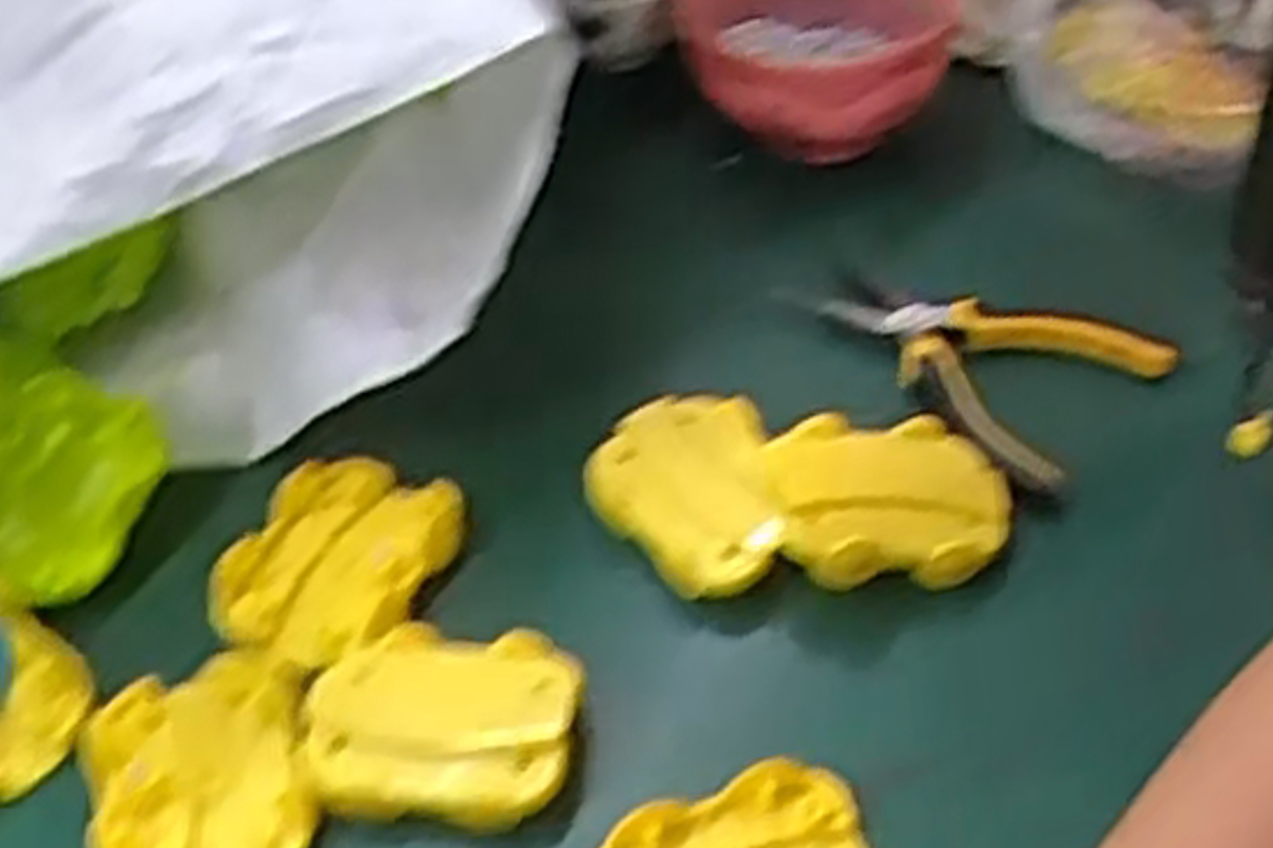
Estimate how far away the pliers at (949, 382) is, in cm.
63.6
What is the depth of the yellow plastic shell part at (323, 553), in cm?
58.1
